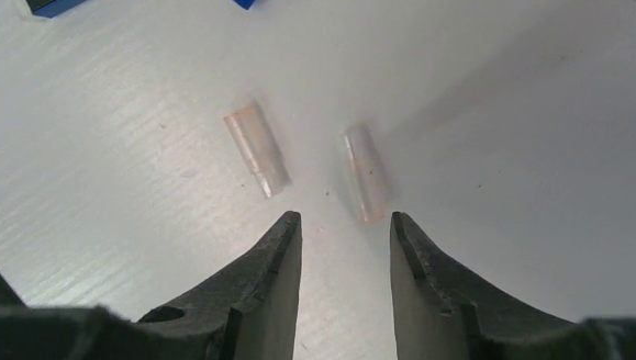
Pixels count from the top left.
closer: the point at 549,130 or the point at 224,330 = the point at 224,330
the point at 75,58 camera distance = 0.18 metres
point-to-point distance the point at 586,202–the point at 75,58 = 0.19 metres
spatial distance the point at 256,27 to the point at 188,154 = 0.05 metres
